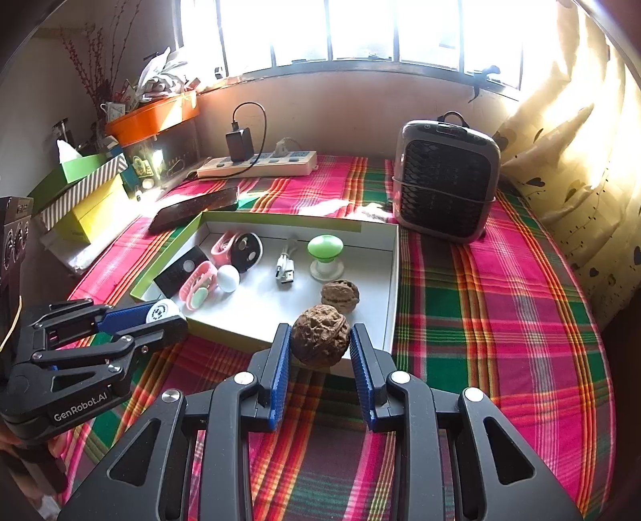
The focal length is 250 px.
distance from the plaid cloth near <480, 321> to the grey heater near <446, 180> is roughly 14.1 centimeters
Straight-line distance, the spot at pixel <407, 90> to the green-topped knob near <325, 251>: 41.2 centimeters.
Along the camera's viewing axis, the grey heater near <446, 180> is 21.6 centimeters out.
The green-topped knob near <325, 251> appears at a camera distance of 21.6 centimeters.
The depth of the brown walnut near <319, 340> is 10.4 centimeters.
